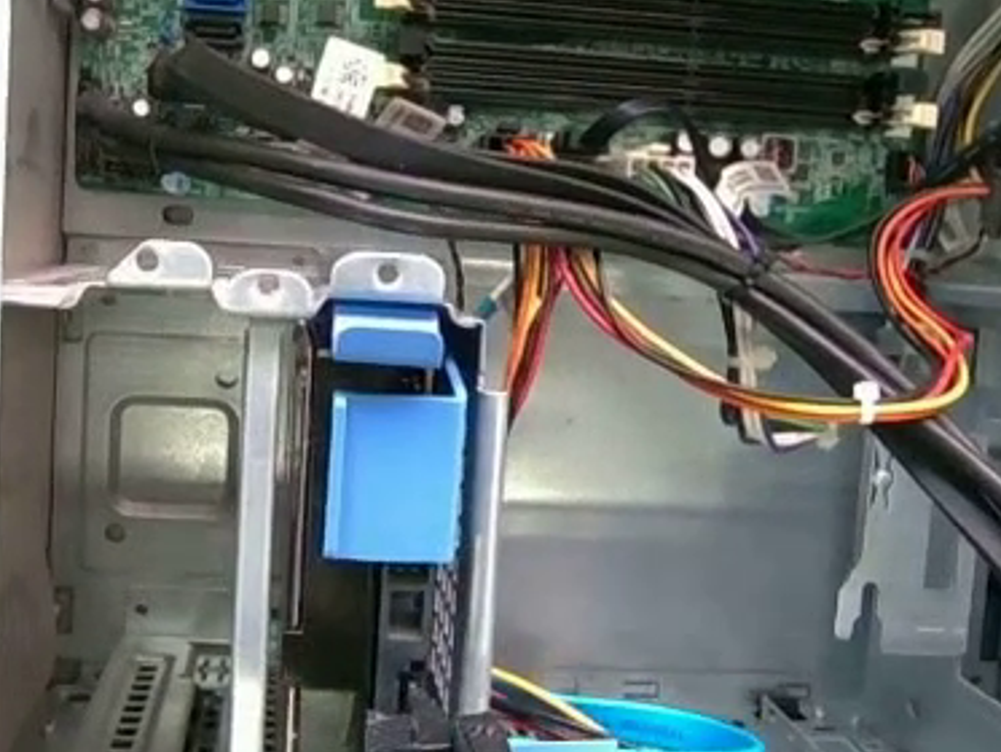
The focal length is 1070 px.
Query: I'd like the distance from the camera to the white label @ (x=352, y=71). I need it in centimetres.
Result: Roughly 23cm
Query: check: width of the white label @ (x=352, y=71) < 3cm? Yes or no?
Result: Yes
